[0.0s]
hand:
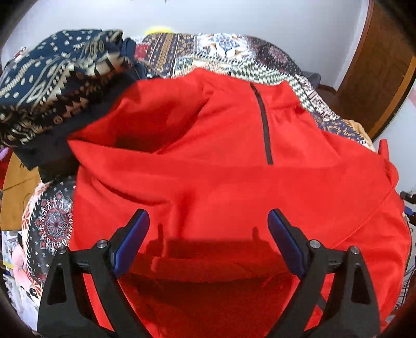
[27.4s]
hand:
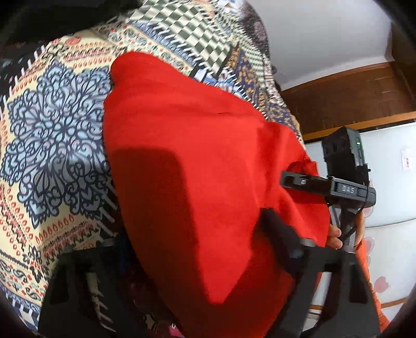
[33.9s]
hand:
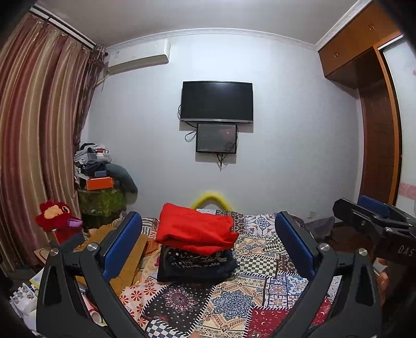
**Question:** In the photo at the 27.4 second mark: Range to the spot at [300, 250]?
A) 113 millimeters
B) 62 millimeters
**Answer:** B

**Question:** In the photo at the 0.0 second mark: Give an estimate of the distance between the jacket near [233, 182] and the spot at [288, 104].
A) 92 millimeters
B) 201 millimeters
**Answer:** B

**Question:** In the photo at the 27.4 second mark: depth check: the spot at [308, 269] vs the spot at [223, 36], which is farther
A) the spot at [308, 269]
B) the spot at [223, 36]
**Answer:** B

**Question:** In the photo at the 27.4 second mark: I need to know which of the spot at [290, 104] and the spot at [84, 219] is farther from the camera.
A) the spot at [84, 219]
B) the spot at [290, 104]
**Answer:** B

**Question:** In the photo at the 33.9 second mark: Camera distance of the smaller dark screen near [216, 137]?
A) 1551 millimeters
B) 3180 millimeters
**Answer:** A

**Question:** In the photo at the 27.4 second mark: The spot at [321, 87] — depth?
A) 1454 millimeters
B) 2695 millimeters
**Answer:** A

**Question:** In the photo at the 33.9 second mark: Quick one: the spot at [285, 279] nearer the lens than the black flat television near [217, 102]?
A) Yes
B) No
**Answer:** A

